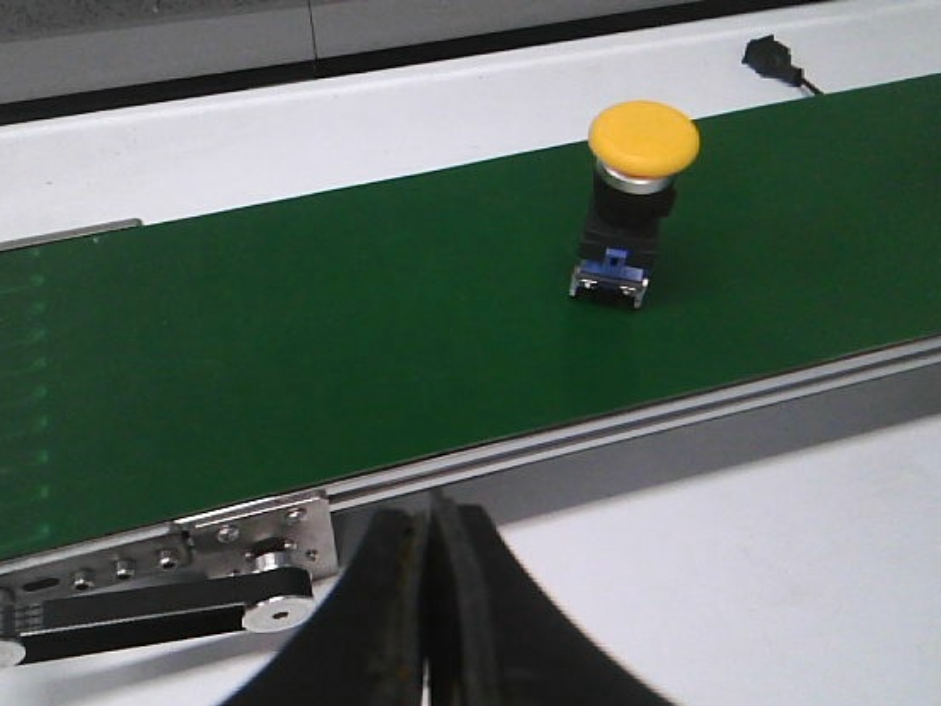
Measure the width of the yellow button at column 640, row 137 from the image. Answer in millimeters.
36 mm.
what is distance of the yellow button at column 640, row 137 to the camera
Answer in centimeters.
28.7 cm.
